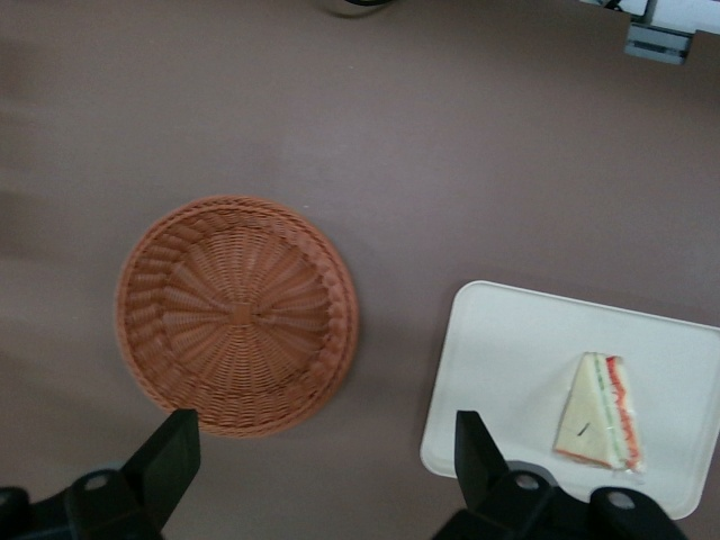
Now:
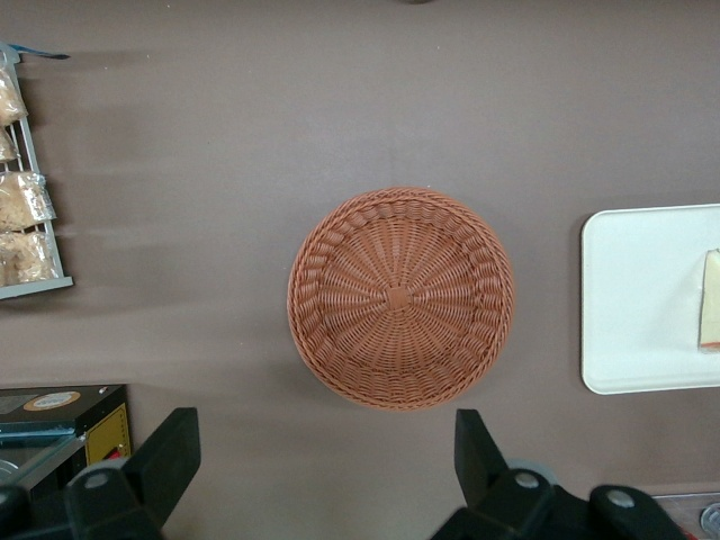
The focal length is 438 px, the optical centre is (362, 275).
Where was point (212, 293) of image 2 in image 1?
[59, 257]
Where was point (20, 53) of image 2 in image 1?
out of view
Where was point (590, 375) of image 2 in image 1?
[429, 449]
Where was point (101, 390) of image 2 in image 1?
out of view
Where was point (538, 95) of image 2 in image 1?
[442, 142]
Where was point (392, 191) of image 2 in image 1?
[251, 201]
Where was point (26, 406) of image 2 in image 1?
out of view
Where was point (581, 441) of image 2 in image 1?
[405, 518]
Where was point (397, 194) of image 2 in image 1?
[257, 205]
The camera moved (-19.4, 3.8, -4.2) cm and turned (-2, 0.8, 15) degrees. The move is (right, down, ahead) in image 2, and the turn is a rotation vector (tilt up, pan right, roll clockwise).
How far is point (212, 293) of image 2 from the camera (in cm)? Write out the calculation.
Same point in image 1: (59, 257)
Lens distortion: small
Corrected for the turn = (59, 257) rotated by (2, -0.8, -15) degrees = (54, 322)
Disparity in x = 54 − 212 = -158 px
Pixels from centre = 54 − 362 = -308 px
Depth = (focal length × move right − pixels from centre × move ahead) ÷ disparity = (438 × (-19.4) − (-308) × (-4.2)) ÷ (-158) = (-8497.2 − 1293.6) ÷ (-158) = -9790.8 ÷ (-158) = 62.0 cm
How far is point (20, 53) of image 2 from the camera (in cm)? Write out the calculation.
Same point in image 1: out of view, so can't triangulate
Depth ≈ 56.8 cm
